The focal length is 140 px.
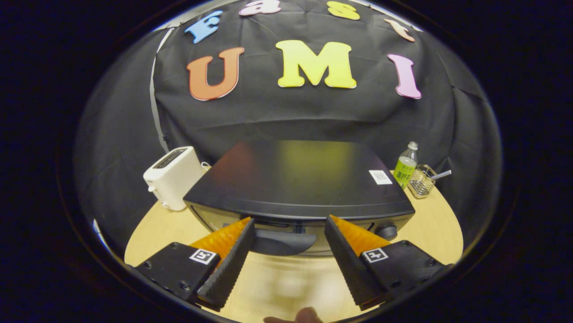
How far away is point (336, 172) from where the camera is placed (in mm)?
205

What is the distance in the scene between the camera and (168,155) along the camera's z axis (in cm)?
36.4

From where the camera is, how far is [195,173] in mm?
429

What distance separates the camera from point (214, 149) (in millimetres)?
617

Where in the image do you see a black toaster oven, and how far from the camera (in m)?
(295, 179), 0.195 m

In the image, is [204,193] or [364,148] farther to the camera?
[364,148]

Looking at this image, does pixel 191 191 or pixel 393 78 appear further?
pixel 393 78

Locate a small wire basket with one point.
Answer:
(423, 180)

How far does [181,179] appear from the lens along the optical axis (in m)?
0.347

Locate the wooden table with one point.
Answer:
[430, 229]

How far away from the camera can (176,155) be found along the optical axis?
14.09 inches

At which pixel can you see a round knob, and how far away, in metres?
[386,231], 0.131 metres

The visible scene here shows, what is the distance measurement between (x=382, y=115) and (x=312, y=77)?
36.4cm

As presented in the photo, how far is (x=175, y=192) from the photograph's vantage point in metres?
0.319

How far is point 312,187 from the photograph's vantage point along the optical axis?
0.586 feet

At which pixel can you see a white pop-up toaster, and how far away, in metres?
(172, 177), 0.310 metres

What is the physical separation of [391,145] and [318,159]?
580 mm

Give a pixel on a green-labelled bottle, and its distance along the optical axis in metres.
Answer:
(405, 165), 0.304 metres

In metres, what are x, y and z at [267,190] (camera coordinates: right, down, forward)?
(-0.029, 0.037, 0.176)

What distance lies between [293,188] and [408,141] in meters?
0.750

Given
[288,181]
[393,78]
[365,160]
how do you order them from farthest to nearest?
[393,78]
[365,160]
[288,181]

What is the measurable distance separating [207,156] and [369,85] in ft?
2.832

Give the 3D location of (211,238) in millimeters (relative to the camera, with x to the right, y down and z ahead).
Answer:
(-65, 70, 88)
